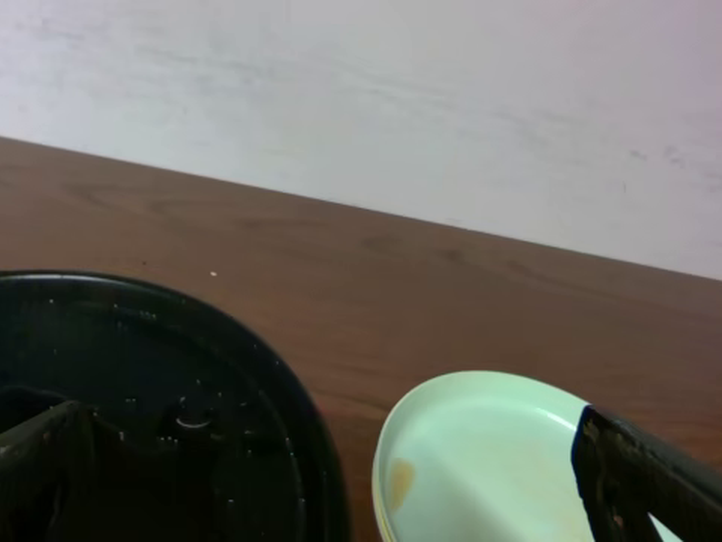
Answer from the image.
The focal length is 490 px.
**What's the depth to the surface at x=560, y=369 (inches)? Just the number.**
16.2

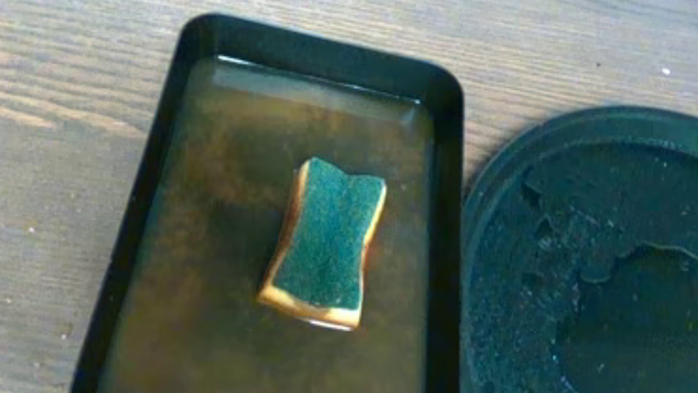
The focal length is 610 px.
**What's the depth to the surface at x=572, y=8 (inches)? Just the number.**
21.3

